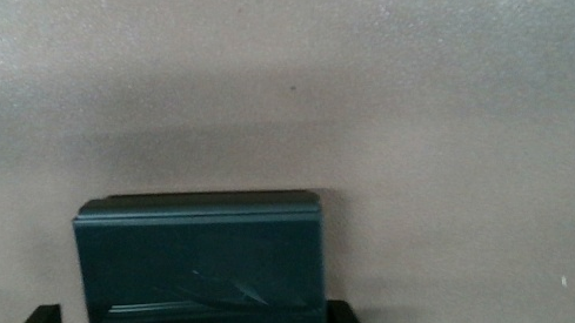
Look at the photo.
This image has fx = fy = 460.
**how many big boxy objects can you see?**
there's just one.

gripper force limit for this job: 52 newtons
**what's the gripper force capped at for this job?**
the gripper force is capped at 52 newtons.

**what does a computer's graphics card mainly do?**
it mainly handles drawing the images that show up on the screen.

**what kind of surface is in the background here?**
a plain, greyish-beige surface

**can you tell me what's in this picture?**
a dark teal, boxy object with a ridged top edge sits at the bottom of the view against a plain greyish-beige surface, with small black bits on either side that look like gripper tips.

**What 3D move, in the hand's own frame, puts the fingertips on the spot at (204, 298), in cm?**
0.5cm to the right, 2.2cm up and 3.5cm back.

